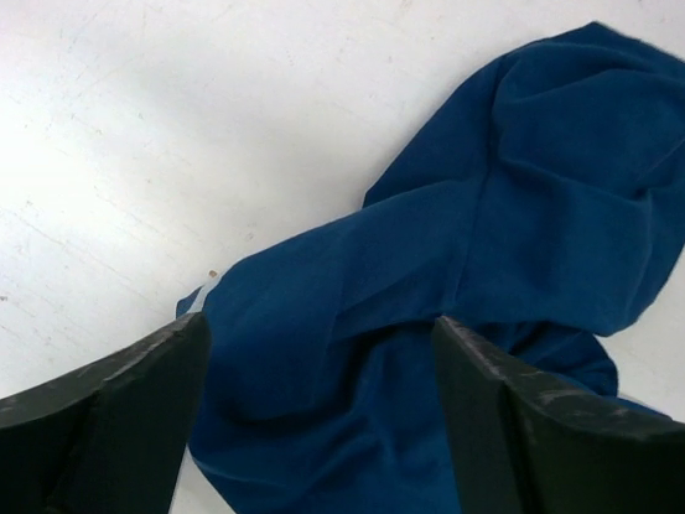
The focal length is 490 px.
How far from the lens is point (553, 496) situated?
6.7 centimetres

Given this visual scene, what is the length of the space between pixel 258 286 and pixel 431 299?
75 mm

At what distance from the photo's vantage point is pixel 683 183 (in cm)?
23.9

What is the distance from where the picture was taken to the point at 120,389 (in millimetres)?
92

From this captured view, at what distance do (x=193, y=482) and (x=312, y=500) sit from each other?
8.2cm

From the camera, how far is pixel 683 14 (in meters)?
0.313

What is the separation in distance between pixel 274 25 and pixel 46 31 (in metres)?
0.138

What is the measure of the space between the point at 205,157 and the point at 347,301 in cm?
14.3

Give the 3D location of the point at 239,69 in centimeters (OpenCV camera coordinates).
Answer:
(-6.2, -11.2, 29.4)

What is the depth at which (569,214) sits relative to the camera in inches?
8.32

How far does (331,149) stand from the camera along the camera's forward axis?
28.7 centimetres

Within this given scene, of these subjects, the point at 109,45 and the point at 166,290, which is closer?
the point at 166,290

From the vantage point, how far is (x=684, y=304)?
279 mm

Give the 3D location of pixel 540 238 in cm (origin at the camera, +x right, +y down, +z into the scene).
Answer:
(8.6, -0.8, 21.1)

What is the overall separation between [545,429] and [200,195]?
245mm

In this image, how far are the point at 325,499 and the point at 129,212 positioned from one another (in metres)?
0.186

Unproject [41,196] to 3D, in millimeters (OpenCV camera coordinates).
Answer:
(-172, -35, 274)

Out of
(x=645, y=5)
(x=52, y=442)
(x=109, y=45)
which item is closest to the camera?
(x=52, y=442)

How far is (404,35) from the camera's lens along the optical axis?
30.3cm

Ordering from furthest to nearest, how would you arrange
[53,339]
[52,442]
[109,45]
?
1. [109,45]
2. [53,339]
3. [52,442]

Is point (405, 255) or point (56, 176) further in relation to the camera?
point (56, 176)

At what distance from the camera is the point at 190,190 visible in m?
0.279

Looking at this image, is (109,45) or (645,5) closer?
(109,45)
